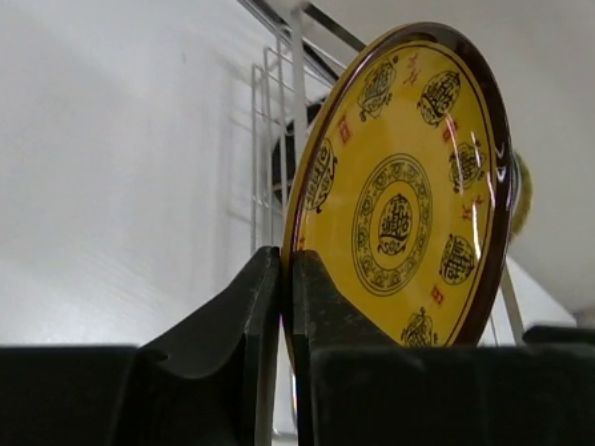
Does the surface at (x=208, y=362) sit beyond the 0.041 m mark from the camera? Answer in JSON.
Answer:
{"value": true}
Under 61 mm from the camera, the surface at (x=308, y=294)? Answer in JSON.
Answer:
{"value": false}
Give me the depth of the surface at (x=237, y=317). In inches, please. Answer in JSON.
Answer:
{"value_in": 3.7}
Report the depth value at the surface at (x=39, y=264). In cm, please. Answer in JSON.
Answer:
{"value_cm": 33.7}
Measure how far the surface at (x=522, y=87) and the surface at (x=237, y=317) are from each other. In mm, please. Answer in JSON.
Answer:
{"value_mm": 706}
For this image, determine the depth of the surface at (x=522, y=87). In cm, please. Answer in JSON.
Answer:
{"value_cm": 69.2}
